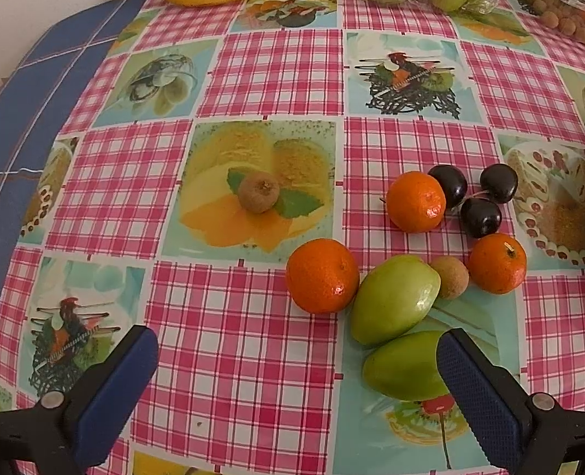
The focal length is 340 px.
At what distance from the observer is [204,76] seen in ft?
0.926

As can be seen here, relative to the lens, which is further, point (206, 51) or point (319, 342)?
point (206, 51)

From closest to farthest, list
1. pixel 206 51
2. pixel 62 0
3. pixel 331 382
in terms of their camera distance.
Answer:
pixel 331 382 < pixel 206 51 < pixel 62 0

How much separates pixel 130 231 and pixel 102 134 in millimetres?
118

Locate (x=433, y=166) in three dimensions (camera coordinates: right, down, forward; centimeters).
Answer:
(9.9, -5.0, 21.9)

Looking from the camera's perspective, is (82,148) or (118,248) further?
(82,148)

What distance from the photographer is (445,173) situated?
193 mm

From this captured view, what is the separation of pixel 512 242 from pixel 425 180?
64 mm

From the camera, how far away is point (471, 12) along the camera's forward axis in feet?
0.922

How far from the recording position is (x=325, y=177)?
8.83 inches

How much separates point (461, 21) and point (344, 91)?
0.195m

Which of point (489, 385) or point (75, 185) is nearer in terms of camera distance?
point (489, 385)

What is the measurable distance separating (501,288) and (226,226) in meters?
0.174

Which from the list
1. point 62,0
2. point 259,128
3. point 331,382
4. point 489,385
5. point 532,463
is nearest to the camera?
point 532,463

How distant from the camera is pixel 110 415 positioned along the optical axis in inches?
2.77

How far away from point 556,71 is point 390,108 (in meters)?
0.225

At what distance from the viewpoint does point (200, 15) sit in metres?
0.338

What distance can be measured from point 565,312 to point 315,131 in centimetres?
22.3

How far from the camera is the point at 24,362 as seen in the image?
0.620ft

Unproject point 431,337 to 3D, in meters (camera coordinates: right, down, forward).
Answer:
(0.069, 0.050, 0.152)

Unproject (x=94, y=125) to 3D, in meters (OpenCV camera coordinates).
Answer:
(-0.195, -0.109, 0.276)

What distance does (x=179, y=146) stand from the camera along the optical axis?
0.249 meters

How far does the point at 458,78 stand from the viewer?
25.1cm
